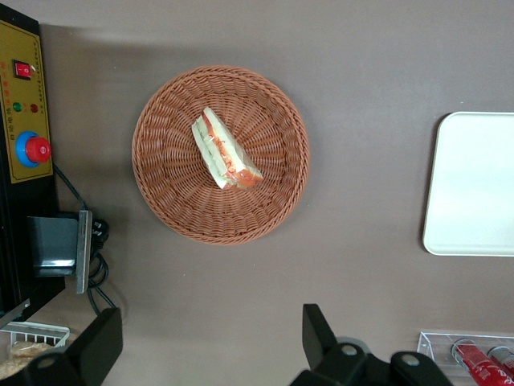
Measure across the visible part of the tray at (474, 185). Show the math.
True size ≈ 27.1 cm
Edge pixels: (467, 112), (467, 256)
Size in pixels = 256 - 112 = 144 px
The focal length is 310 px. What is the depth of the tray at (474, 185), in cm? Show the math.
Distance from the camera = focal length × true size / size in pixels = 310 × 27.1 / 144 = 58.3 cm
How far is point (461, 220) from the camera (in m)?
0.585
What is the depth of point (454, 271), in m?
0.611
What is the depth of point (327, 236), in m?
0.599
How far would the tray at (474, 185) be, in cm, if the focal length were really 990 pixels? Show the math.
Distance from the camera = focal length × true size / size in pixels = 990 × 27.1 / 144 = 186.3 cm
